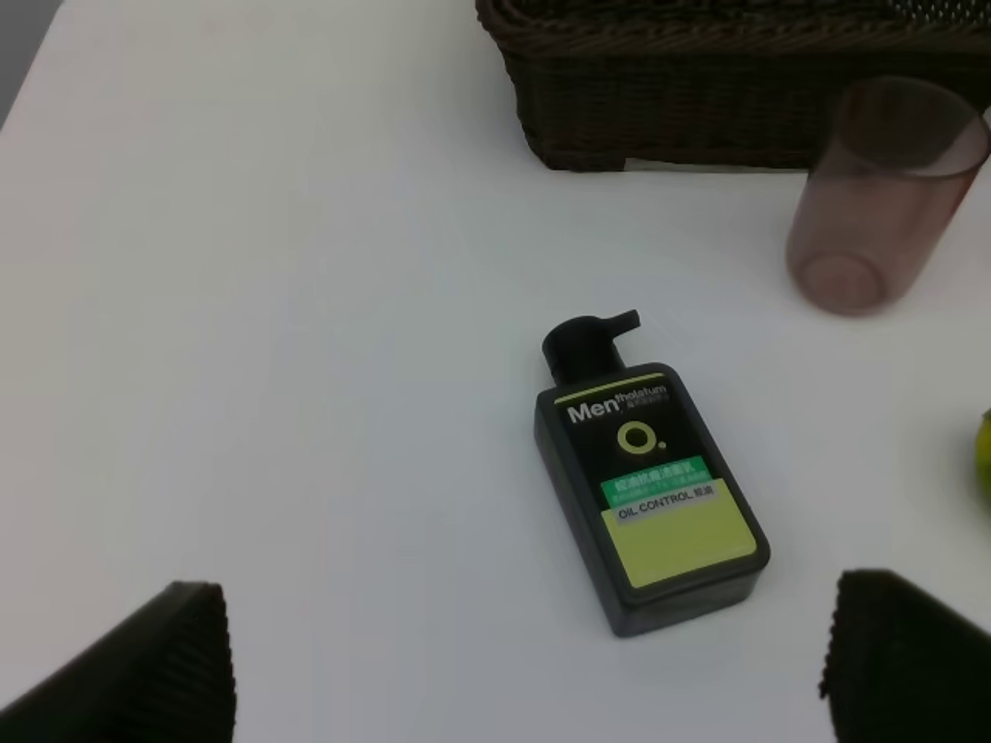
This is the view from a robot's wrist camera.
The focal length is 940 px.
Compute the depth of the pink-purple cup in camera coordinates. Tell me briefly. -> Approximately 404 mm.
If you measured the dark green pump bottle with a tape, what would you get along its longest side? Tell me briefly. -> About 142 mm.
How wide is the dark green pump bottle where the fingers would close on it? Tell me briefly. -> Roughly 67 mm.
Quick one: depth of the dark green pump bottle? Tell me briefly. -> Its depth is about 379 mm.
